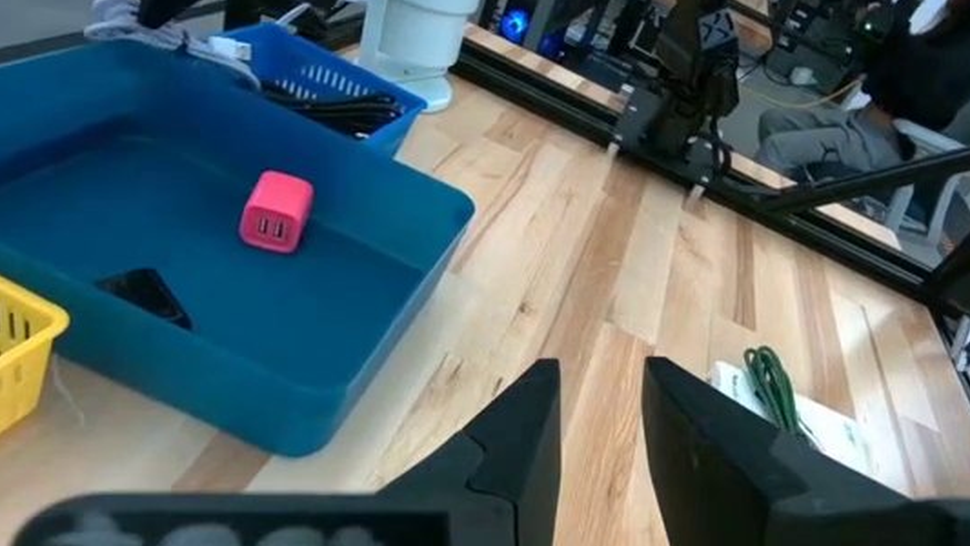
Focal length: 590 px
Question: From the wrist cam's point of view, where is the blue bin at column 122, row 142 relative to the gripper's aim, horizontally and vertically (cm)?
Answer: It needs 30.0 centimeters to the left and 1.0 centimeters up.

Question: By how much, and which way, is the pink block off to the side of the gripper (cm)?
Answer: Something like 17.7 centimeters to the left.

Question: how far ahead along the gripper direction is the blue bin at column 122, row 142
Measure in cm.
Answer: That'd be 30.1 centimeters.

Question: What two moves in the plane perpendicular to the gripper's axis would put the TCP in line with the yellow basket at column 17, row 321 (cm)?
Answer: The in-plane displacement from the gripper axis to the yellow basket at column 17, row 321 amounts to 22.7 centimeters to the left and 4.0 centimeters down.

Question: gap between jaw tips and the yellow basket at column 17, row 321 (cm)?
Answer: 25.9 centimeters away.

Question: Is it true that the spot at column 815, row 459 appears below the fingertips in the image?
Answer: Yes.

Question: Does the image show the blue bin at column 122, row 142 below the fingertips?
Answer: No.

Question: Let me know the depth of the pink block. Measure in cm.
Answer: Its depth is about 35.2 centimeters.

